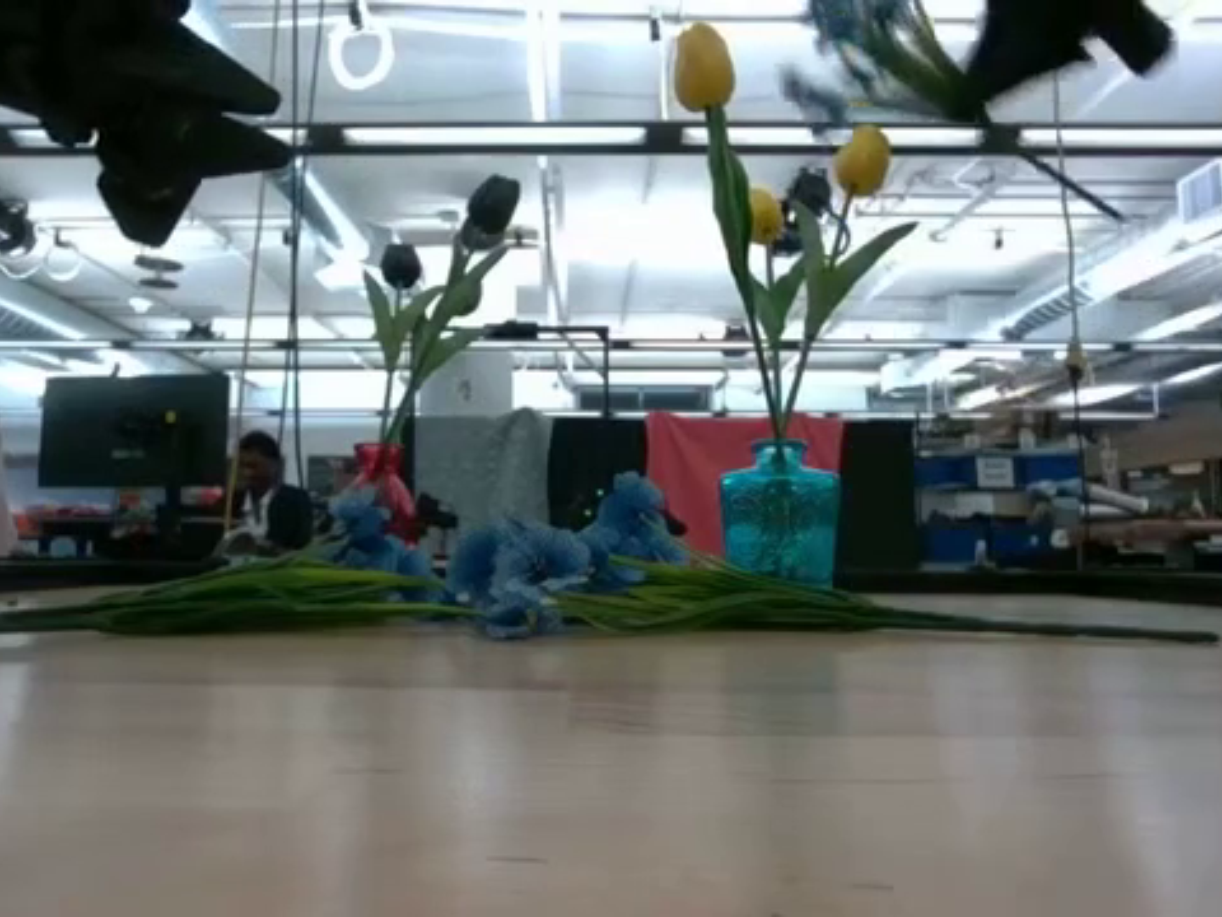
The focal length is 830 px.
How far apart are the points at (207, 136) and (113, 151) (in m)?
0.04
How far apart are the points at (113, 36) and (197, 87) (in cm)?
3.9
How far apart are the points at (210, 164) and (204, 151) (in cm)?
0.9
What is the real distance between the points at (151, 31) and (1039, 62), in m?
0.49
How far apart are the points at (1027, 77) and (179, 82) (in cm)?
47.6
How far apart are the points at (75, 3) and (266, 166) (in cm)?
9.3
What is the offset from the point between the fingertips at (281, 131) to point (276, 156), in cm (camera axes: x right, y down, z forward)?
-0.7, 0.7, 1.3
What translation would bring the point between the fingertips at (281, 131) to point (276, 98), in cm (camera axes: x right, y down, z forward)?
0.4, -0.8, -1.7
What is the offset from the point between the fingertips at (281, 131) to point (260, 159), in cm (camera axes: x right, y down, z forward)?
-1.3, 0.9, 1.1
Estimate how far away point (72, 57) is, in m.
0.33
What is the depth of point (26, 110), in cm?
37.1
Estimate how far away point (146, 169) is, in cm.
38.7
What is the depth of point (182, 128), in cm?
39.5
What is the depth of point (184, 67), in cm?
34.6
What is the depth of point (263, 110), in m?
0.36
